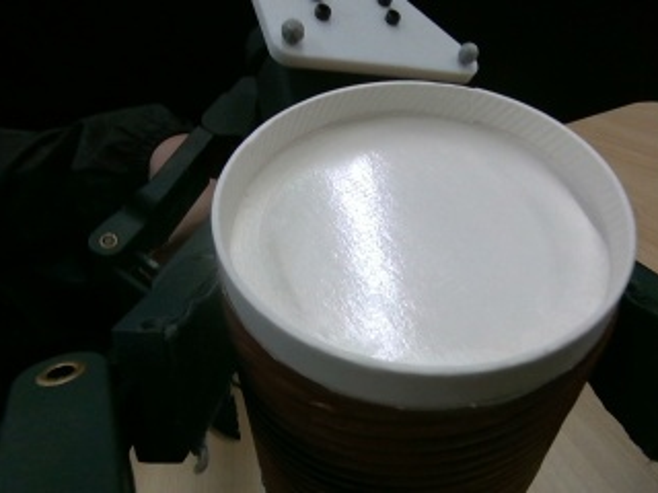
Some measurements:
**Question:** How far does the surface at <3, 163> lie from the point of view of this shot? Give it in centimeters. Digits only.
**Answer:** 28.7

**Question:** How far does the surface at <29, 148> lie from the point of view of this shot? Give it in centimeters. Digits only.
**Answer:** 28.9

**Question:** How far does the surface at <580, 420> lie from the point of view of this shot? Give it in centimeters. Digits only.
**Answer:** 22.0

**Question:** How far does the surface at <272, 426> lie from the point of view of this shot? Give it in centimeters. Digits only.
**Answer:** 7.1

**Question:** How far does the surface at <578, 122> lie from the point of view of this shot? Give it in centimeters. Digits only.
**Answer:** 51.7

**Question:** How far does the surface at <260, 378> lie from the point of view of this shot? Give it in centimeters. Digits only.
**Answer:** 6.6

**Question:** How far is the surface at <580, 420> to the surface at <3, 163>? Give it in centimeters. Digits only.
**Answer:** 36.3

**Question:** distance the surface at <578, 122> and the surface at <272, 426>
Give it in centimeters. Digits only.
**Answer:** 57.4

